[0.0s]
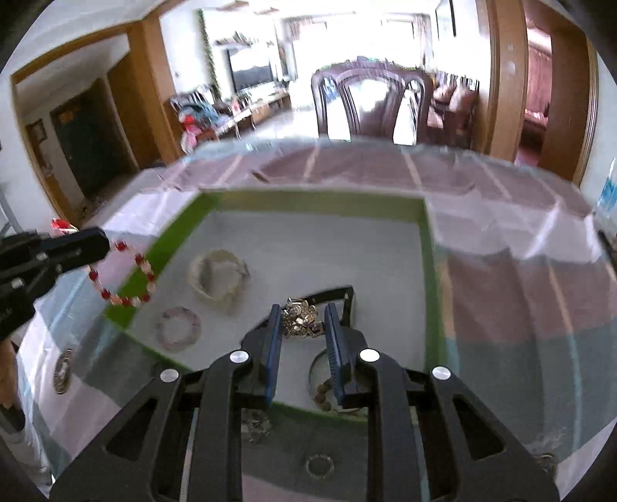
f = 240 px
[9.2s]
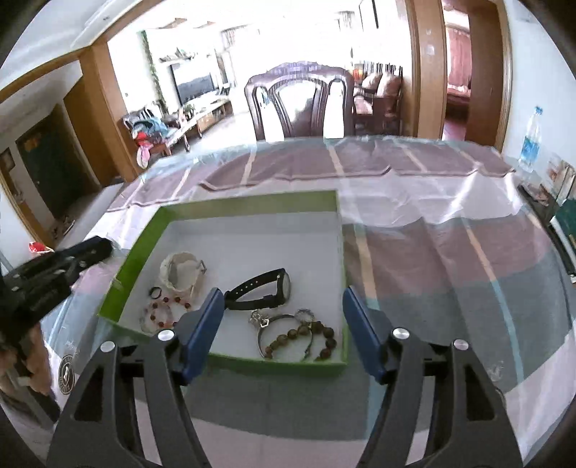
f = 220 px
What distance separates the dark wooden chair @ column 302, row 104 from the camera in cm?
Roughly 77.8 centimeters.
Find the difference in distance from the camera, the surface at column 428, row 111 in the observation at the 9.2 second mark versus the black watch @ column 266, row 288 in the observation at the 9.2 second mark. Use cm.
Roughly 118.9 centimeters.
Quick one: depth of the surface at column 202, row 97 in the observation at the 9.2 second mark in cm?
Roughly 368.2 centimeters.
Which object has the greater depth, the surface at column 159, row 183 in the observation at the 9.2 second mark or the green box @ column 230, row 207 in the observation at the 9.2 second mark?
The surface at column 159, row 183 in the observation at the 9.2 second mark.
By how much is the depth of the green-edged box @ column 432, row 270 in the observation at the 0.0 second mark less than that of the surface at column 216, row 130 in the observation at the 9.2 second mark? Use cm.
336.7 centimeters.
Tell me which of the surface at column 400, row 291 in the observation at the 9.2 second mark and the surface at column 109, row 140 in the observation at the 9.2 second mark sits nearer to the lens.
The surface at column 400, row 291 in the observation at the 9.2 second mark.
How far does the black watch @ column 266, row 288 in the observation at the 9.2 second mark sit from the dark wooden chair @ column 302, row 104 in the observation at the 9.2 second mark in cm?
Roughly 78.5 centimeters.
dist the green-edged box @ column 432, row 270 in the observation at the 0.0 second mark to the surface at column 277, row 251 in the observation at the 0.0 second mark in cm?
Roughly 18.1 centimeters.
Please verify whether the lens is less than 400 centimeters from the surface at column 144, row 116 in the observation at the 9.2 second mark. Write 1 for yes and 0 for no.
1
